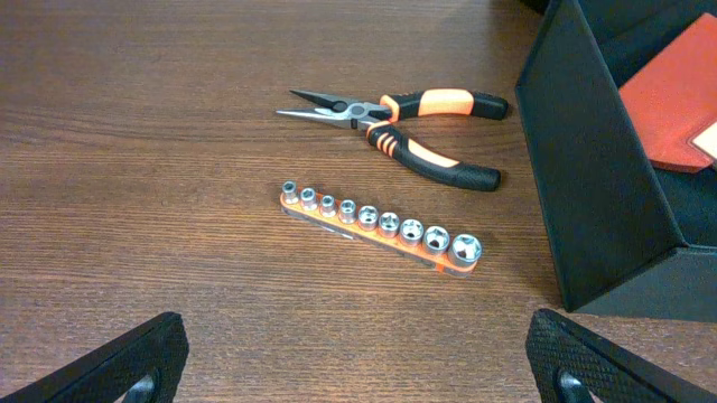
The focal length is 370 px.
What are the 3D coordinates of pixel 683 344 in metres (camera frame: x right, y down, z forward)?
(0.167, 0.073, 0.185)

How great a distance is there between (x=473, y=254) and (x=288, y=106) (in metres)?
0.180

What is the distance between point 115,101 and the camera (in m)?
0.291

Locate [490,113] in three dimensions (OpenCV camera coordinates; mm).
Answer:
(96, -65, 267)

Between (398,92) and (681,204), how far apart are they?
203 mm

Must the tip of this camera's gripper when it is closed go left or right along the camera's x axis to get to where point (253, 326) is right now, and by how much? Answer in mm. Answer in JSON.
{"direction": "left", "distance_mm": 56}

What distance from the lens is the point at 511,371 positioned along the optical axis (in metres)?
0.181

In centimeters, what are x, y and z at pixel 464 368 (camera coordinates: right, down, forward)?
(5.3, 8.4, 18.2)

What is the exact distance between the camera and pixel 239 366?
184 millimetres

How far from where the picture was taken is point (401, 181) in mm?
243

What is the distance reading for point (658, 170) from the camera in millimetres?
240

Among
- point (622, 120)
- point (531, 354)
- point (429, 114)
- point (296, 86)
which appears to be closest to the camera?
point (531, 354)

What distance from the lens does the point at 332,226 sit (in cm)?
21.9

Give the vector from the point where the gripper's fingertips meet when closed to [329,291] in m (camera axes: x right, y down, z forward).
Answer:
(-0.016, 0.016, 0.109)

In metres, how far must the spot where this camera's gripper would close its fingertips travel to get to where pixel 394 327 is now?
0.105

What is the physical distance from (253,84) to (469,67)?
18.1 cm

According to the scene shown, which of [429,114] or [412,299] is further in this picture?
[429,114]

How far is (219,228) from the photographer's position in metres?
0.227

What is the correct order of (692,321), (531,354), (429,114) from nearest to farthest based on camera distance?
(531,354) → (692,321) → (429,114)

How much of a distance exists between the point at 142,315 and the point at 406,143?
0.185m

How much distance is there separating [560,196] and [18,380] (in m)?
0.300

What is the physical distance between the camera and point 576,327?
0.258 ft

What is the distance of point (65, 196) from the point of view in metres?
0.242

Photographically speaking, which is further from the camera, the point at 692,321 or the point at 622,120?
the point at 692,321

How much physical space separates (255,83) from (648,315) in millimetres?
304

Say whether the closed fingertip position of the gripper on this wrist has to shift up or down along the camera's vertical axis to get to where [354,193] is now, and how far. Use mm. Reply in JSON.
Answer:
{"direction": "up", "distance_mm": 40}

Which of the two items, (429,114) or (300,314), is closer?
(300,314)
